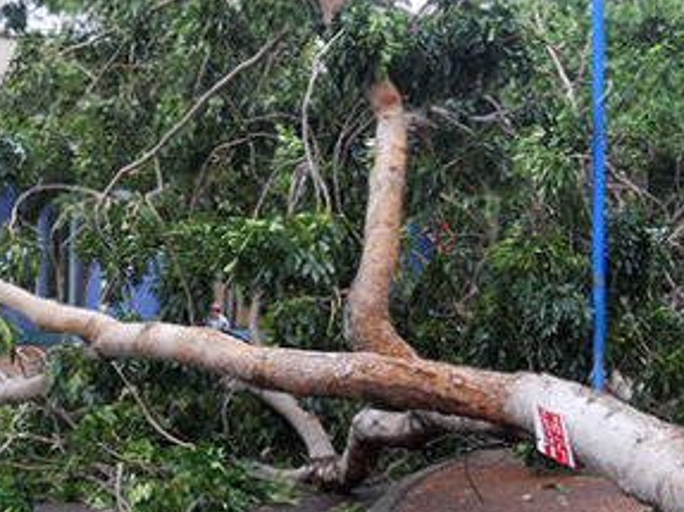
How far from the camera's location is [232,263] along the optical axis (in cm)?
926

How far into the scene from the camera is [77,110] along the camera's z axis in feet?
41.5

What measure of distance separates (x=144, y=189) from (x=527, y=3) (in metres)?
4.58

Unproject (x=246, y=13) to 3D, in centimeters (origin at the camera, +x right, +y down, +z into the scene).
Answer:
(-78, -200, 1128)

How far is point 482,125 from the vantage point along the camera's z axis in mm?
11065

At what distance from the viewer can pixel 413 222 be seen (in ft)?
37.9

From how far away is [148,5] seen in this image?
11.5m

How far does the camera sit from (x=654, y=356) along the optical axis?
32.3ft

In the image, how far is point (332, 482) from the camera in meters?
9.94

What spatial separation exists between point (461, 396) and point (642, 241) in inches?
115

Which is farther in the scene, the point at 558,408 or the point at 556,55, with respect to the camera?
the point at 556,55

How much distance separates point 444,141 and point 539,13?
301 centimetres

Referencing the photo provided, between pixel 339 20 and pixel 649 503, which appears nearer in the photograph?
pixel 649 503

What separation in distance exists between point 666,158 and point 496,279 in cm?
657

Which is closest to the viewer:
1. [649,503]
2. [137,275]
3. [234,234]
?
[649,503]

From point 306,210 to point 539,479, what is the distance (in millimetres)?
2832

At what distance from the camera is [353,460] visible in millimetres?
9649

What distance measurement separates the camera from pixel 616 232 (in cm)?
972

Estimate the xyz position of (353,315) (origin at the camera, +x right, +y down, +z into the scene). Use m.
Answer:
(0.08, 0.40, 9.01)

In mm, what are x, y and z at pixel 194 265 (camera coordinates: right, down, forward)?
(-1096, 71, 10323)

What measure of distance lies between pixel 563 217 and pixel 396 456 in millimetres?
2388

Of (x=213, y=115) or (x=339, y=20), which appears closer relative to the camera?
(x=339, y=20)

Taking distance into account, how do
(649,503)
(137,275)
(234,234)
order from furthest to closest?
1. (137,275)
2. (234,234)
3. (649,503)
